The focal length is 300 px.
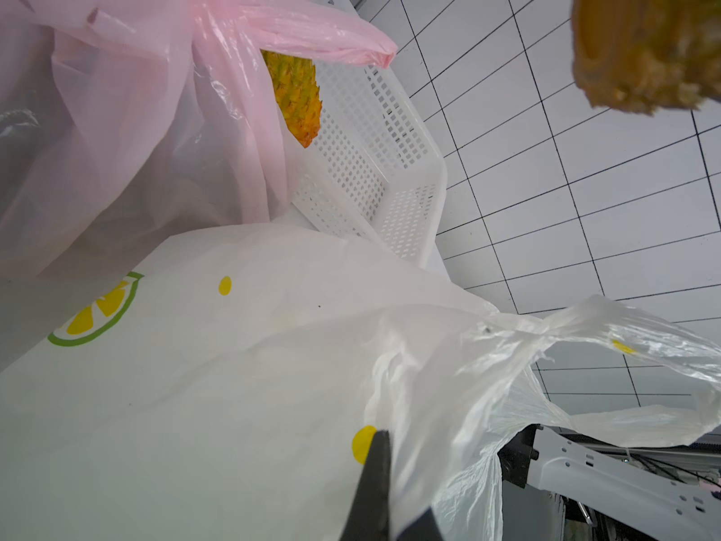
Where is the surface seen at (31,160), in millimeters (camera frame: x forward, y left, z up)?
(165, 165, 52)

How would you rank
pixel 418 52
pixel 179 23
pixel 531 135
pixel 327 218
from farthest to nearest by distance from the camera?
pixel 418 52, pixel 531 135, pixel 327 218, pixel 179 23

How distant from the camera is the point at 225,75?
0.166 m

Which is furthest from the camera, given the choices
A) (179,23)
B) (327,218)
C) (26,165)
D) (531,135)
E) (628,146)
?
(531,135)

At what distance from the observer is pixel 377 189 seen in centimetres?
53.2

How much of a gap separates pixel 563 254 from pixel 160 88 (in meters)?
0.633

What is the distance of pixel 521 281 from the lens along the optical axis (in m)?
0.619

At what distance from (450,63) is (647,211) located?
0.411 m

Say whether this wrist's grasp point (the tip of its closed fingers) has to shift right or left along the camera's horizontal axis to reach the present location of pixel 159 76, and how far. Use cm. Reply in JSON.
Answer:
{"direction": "left", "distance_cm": 9.4}

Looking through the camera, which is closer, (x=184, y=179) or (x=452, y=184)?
(x=184, y=179)

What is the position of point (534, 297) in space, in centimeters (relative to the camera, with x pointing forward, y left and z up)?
(61.5, -36.8, -5.3)

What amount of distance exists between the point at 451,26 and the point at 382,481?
67.1cm

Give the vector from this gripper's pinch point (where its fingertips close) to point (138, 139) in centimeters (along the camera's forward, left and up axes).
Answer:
(6.0, 11.4, 11.0)

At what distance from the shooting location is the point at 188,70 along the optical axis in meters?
0.143

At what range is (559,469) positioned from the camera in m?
0.368

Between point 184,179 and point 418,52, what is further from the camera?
point 418,52

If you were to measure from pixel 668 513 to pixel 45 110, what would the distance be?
60.2 cm

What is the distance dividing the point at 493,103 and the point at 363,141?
0.251 m

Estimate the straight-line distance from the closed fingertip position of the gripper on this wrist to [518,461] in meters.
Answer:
0.405

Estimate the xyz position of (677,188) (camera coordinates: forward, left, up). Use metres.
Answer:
(0.425, -0.479, 0.116)

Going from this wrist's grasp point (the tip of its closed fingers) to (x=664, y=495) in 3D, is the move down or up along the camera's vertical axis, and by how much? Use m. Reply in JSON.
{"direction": "down", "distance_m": 0.191}

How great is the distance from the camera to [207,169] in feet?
0.682

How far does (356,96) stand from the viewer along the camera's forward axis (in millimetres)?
473

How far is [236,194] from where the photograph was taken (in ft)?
0.765

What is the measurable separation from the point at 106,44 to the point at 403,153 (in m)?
0.427

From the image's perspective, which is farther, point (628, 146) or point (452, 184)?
point (452, 184)

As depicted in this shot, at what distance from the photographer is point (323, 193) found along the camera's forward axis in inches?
13.25
